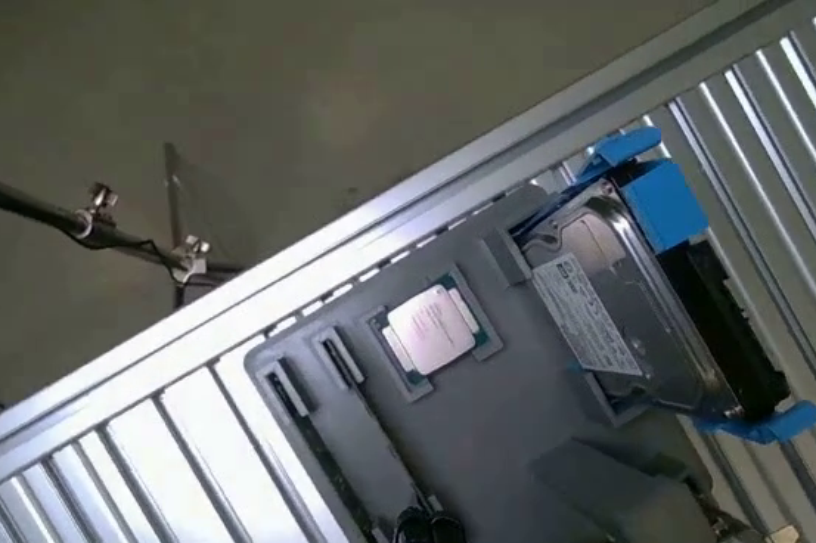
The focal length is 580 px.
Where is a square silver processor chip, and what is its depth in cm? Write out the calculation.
Location: (431, 329)
Opposite edges: (394, 351), (468, 308)
Span in pixels = sqrt((468 - 394)^2 + (351 - 308)^2) = 86 px
Real span: about 4.9 cm
Distance from the camera = focal length * real span / span in pixels = 580 * 4.9 / 86 = 33.0 cm
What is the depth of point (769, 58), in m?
0.35
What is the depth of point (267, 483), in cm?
35.4
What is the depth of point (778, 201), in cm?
35.5
